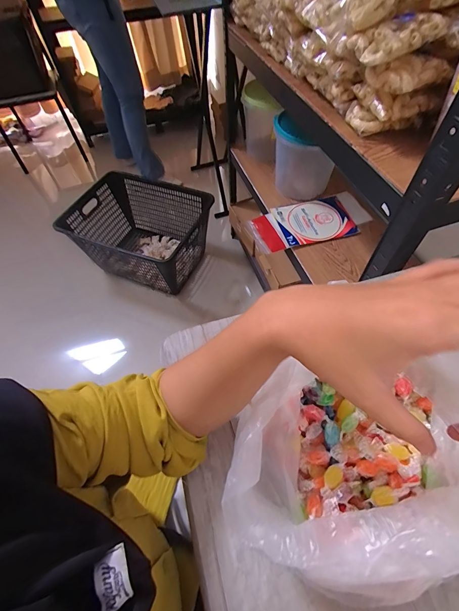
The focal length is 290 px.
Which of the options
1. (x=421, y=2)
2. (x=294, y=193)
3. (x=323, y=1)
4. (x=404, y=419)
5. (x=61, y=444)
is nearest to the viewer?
(x=404, y=419)

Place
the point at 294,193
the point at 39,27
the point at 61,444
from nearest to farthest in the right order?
the point at 61,444 → the point at 294,193 → the point at 39,27

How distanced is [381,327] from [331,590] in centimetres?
21.5

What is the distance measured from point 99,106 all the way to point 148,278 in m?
1.367

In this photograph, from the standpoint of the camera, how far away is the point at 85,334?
2.062 m

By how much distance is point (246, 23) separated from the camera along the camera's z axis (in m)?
0.766

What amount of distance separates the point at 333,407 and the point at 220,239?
1605 mm

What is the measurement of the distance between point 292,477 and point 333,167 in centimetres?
93.1

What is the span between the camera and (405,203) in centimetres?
40.5

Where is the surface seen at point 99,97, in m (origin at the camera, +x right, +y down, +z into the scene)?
(-0.869, -1.394, 1.968)

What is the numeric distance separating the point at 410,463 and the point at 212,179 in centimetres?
244.0

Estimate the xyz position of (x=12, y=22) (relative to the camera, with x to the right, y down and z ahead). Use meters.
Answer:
(-1.122, -1.465, 1.521)

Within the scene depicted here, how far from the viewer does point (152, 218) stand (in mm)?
1584

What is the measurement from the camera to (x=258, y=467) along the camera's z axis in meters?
0.241

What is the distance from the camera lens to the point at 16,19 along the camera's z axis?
1.503 meters

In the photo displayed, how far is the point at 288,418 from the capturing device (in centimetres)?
28.2

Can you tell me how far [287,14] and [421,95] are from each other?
11.45 inches

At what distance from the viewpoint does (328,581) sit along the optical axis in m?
0.216

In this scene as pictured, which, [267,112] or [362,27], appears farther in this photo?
[267,112]

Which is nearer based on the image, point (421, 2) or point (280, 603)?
point (280, 603)

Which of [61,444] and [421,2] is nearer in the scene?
[61,444]

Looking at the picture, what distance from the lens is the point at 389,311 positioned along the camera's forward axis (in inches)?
5.75

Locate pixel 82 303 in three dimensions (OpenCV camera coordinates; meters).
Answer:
(-0.994, -0.015, 1.986)
